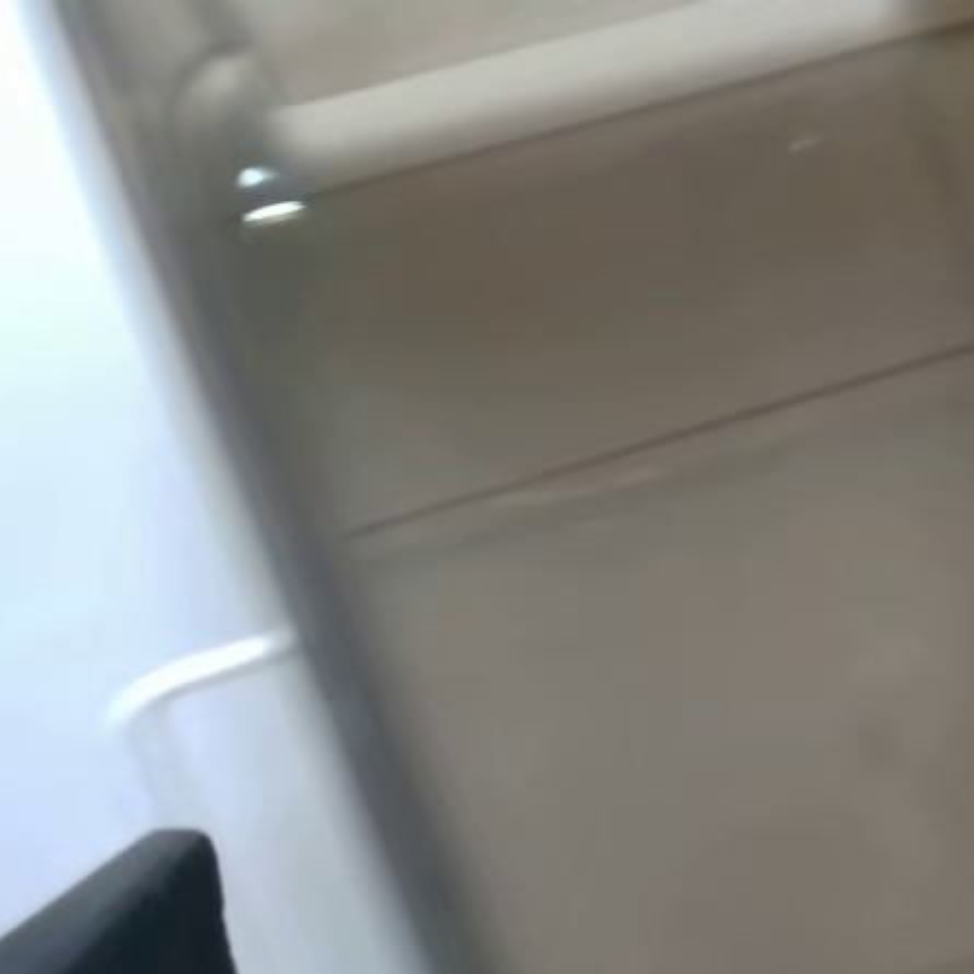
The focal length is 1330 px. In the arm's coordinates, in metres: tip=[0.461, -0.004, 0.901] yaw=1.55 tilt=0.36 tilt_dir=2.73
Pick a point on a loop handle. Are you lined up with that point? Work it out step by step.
Loop handle: pixel (191, 683)
Spot straight below the gripper: (561, 615)
Error right in the image ≈ -0.075 m
Error up in the image ≈ -0.013 m
Image right, in the arm's axes = (cos(yaw), sin(yaw)) = (cos(1.55), sin(1.55)) = (0.021, 1.000)
Image up, in the arm's axes = (-sin(yaw), cos(yaw)) = (-1.000, 0.021)
Move = error right × image right + error up × image up = -0.075 × (0.021, 1.000) + (-0.013) × (-1.000, 0.021) = (0.011, -0.075) m
Target = tip + move = (0.461, -0.004) + (0.011, -0.075) = (0.472, -0.079) m
Length of the move = √(0.011² + (-0.075)²) = 0.076 m
Lined up (within 0.02 m)? 0.076 ≥ 0.02, so no
